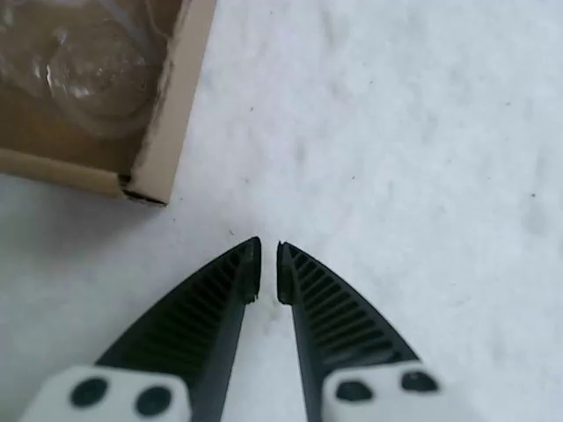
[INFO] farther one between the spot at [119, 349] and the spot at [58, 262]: the spot at [58, 262]
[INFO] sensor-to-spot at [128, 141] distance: 0.150 meters
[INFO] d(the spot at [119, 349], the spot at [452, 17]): 0.175 meters
